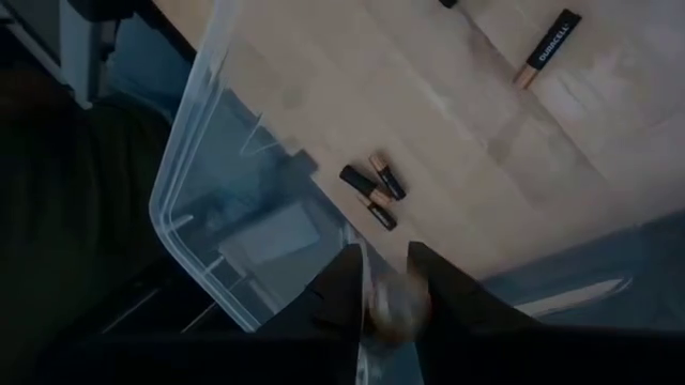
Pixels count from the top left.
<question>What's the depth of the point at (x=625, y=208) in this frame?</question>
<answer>Looking through the camera, the point at (x=625, y=208) is about 21 centimetres away.</answer>
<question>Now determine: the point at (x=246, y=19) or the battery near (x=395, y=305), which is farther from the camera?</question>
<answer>Looking at the point at (x=246, y=19) and the battery near (x=395, y=305), the one further back is the point at (x=246, y=19).</answer>
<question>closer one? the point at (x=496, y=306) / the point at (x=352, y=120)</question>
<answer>Between the point at (x=496, y=306) and the point at (x=352, y=120), the one more in the foreground is the point at (x=496, y=306).</answer>
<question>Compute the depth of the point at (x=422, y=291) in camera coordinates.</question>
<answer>The picture puts the point at (x=422, y=291) at a depth of 8 centimetres.</answer>
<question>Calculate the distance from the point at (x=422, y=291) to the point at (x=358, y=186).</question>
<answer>The distance separating the point at (x=422, y=291) and the point at (x=358, y=186) is roughly 21 centimetres.</answer>
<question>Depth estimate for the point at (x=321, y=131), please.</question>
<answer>The distance from the camera to the point at (x=321, y=131) comes out to 30 centimetres.</answer>
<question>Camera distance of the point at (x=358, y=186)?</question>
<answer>The camera is separated from the point at (x=358, y=186) by 29 centimetres.</answer>
